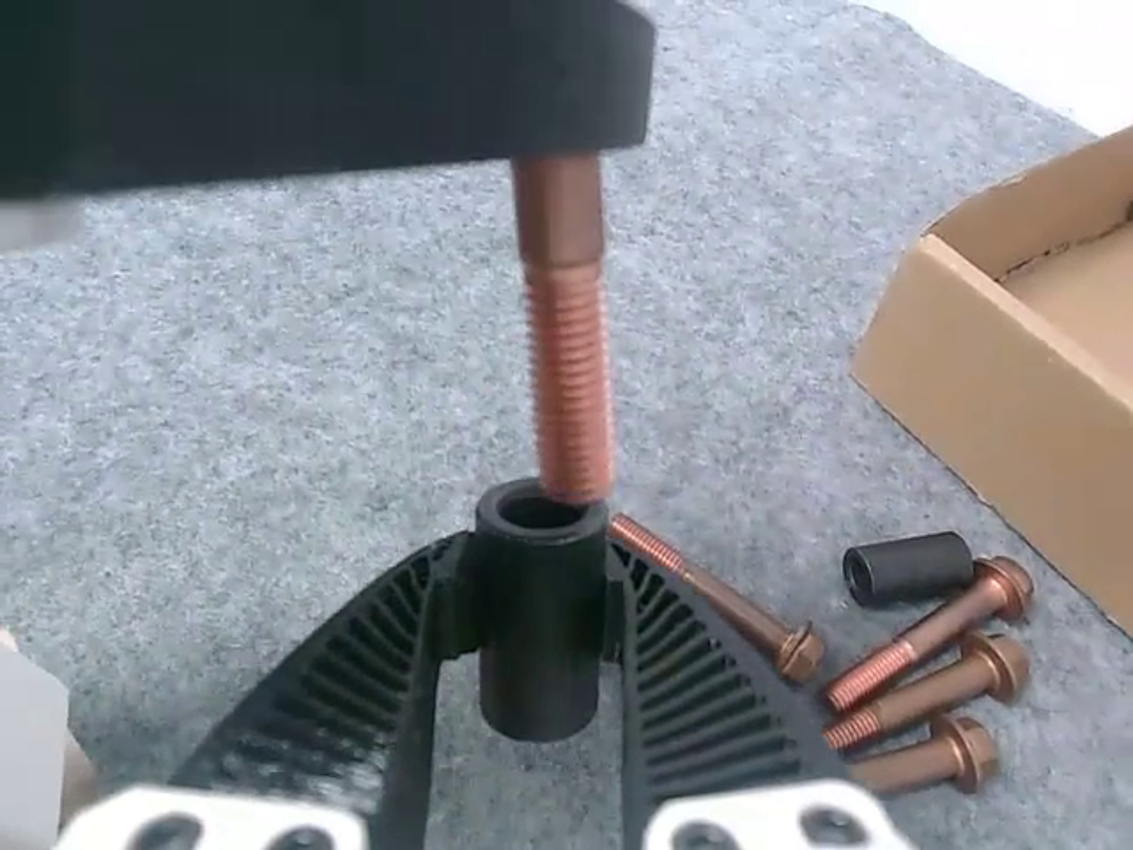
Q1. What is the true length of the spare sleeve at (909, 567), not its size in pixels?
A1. 3.8 centimetres.

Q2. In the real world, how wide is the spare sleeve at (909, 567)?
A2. 1.9 centimetres.

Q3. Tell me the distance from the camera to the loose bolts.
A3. 22.7 centimetres.

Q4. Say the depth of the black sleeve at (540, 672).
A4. 12.4 centimetres.

